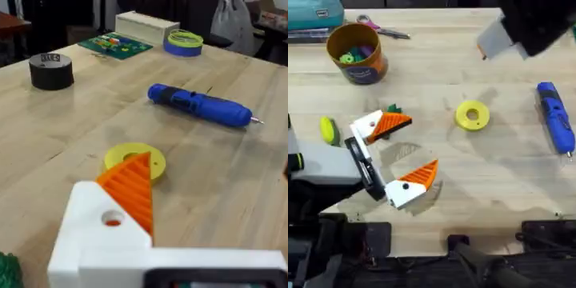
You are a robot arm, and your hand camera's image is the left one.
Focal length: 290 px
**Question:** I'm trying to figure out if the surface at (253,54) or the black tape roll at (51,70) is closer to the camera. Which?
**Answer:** Looks like the black tape roll at (51,70).

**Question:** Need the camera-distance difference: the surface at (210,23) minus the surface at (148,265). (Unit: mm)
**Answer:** The surface at (210,23) is 1480 mm farther back.

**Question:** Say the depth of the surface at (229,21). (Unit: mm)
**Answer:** About 1557 mm.

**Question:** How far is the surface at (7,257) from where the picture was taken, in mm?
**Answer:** 279 mm or so.

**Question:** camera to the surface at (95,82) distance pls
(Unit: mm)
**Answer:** Estimated at 659 mm.

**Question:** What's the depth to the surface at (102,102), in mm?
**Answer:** I'd say 589 mm.

